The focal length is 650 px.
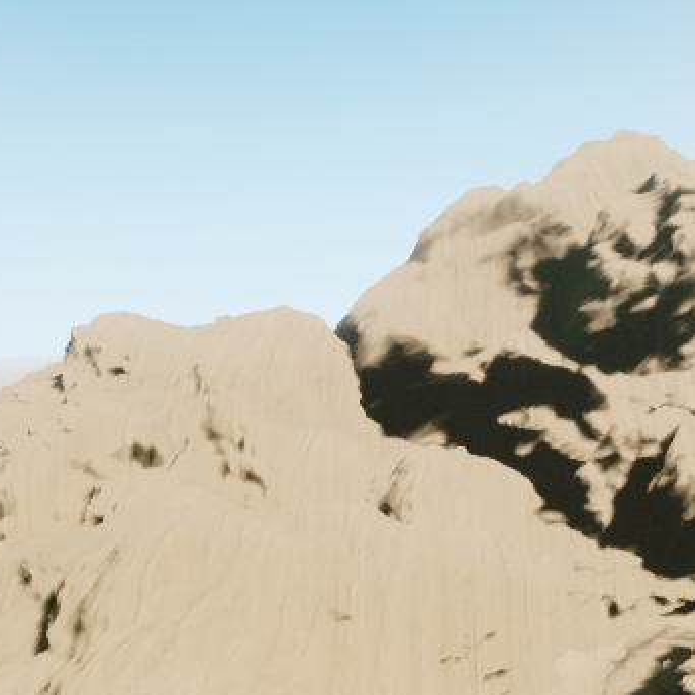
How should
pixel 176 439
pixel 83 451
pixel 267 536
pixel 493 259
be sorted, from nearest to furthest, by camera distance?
pixel 267 536, pixel 83 451, pixel 176 439, pixel 493 259

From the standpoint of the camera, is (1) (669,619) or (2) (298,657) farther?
(1) (669,619)

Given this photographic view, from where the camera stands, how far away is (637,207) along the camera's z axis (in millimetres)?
65300

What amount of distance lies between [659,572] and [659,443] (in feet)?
37.9

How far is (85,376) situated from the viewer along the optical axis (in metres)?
62.0

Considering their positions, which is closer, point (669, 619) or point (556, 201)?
point (669, 619)

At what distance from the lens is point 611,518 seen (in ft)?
187

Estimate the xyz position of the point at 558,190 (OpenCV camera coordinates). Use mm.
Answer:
(22362, -16592, 73094)

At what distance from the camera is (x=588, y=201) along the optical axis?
70.0 metres

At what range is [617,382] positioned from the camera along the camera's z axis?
60687mm

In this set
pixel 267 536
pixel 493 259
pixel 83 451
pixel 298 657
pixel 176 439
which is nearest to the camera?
pixel 298 657

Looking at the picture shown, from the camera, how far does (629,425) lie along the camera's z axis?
2283 inches

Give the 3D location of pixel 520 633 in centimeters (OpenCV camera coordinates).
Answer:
(1218, 2056, 4628)

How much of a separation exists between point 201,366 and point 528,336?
31935mm

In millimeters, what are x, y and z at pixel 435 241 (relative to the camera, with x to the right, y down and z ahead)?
(9865, -12078, 77244)

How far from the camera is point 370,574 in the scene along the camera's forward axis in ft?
135

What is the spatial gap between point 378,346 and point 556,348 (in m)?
17.5

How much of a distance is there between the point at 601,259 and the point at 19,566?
55.7 m

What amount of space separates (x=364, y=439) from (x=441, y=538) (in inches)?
697

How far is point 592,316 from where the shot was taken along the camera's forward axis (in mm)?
61811

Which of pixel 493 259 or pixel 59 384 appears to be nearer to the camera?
pixel 59 384

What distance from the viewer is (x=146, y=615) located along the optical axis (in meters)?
32.1

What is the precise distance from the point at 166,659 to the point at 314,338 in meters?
43.0
